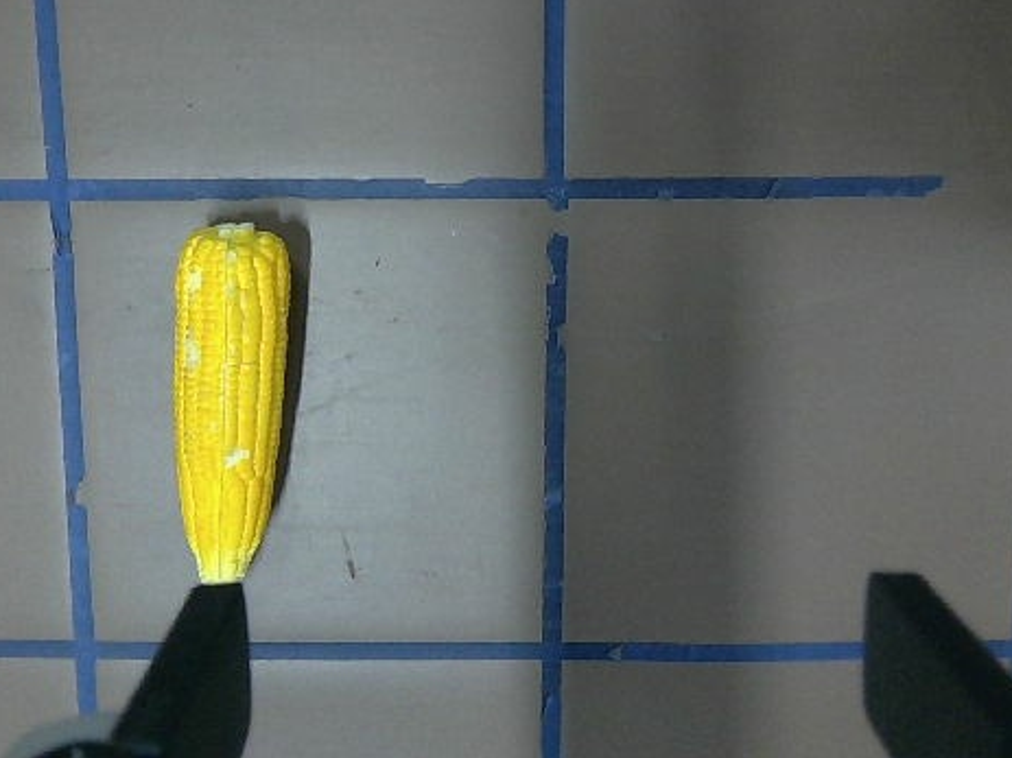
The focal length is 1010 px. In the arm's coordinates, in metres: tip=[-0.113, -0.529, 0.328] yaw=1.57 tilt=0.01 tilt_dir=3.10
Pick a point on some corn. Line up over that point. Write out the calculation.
Corn: pixel (232, 269)
Going straight down, the gripper lands at: (500, 291)
Offset right in the picture ≈ -0.118 m
Offset up in the picture ≈ 0.018 m
Picture right, in the arm's axes = (cos(yaw), sin(yaw)) = (cos(1.57), sin(1.57)) = (0.001, 1.000)
Picture up, in the arm's axes = (-sin(yaw), cos(yaw)) = (-1.000, 0.001)
Move = offset right × picture right + offset up × picture up = -0.118 × (0.001, 1.000) + 0.018 × (-1.000, 0.001) = (-0.018, -0.118) m
Target = tip + move = (-0.113, -0.529) + (-0.018, -0.118) = (-0.131, -0.647) m
Distance to move = √((-0.018)² + (-0.118)²) = 0.119 m
Lined up before the move (within 0.02 m)? 0.119 ≥ 0.02, so no
